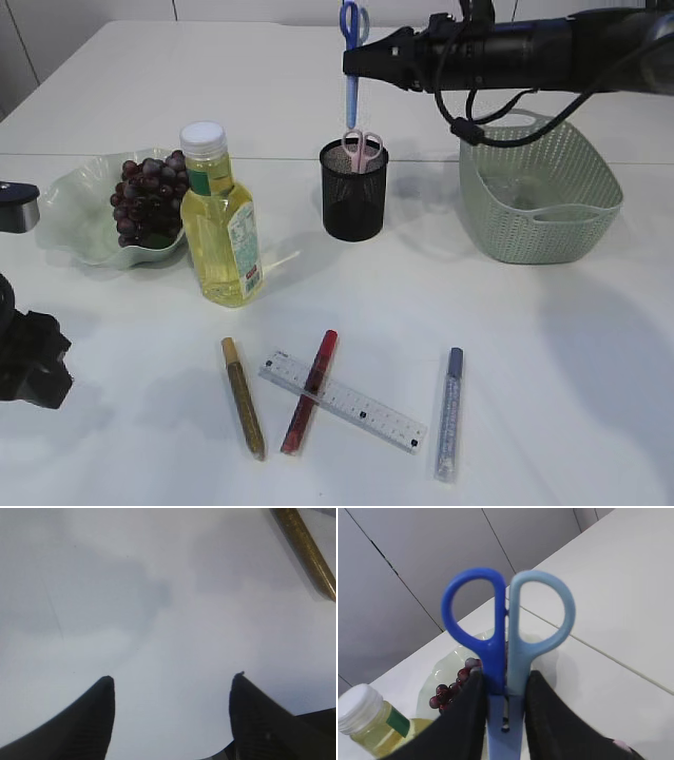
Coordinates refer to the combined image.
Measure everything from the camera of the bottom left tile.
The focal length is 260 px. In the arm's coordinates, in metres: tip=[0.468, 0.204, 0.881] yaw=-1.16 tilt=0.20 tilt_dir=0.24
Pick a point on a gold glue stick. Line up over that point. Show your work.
Gold glue stick: pixel (307, 553)
Where the gripper would land: (166, 641)
Error right in the picture ≈ 0.112 m
Error up in the picture ≈ 0.075 m
Picture right, in the arm's axes = (cos(yaw), sin(yaw)) = (cos(-1.16), sin(-1.16)) = (0.399, -0.917)
Picture up, in the arm's axes = (-sin(yaw), cos(yaw)) = (0.917, 0.399)
Move = error right * picture right + error up * picture up = 0.112 * (0.399, -0.917) + 0.075 * (0.917, 0.399) = (0.113, -0.073) m
Target = tip + move = (0.468, 0.204) + (0.113, -0.073) = (0.581, 0.131) m
Length of the move = sqrt(0.113^2 + (-0.073)^2) = 0.135 m
Already lined up (within 0.02 m)? 0.135 >= 0.02, so no
